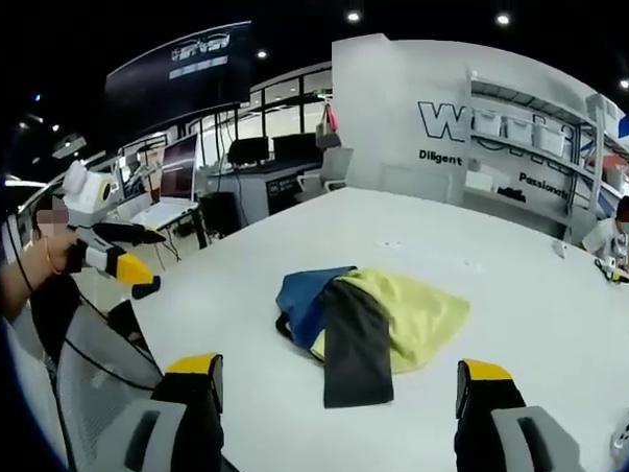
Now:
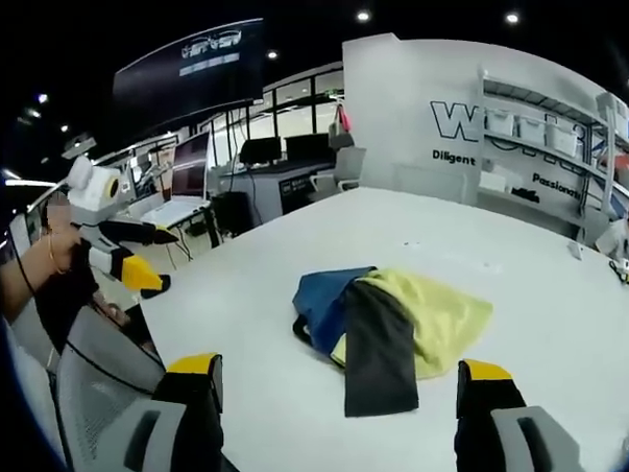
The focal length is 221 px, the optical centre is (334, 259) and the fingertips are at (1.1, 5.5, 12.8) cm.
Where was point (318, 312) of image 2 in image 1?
[299, 309]
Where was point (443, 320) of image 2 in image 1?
[420, 317]
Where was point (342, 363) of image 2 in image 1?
[322, 358]
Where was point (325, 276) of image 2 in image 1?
[307, 275]
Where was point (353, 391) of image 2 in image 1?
[331, 384]
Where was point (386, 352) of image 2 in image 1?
[362, 347]
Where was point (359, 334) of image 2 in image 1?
[337, 330]
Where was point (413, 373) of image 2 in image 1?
[389, 367]
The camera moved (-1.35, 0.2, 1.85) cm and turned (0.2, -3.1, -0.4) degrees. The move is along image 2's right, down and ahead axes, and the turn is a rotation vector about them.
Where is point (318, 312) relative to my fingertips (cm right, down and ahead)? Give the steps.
In image 1: (299, 309)
Lens distortion: small
Corrected for the turn = (299, 309) rotated by (-0.2, 3.1, 0.4) degrees = (311, 309)
Disparity in x = 311 - 318 = -7 px, too small to triangulate
Depth ≈ 29.2 cm
Right of the camera = (x - centre x) · depth / focal length = (318 - 334) · 29.2 / 221 = -2.1 cm
Down from the camera = (y - centre y) · depth / focal length = (312 - 259) · 29.2 / 221 = 7.0 cm
Offset = (right, down, depth) - fingertips = (-2.1, 7.0, 29.2) - (1.1, 5.5, 12.8) = (-3.2, 1.5, 16.4) cm
Would the fingertips close on that exact spot? no
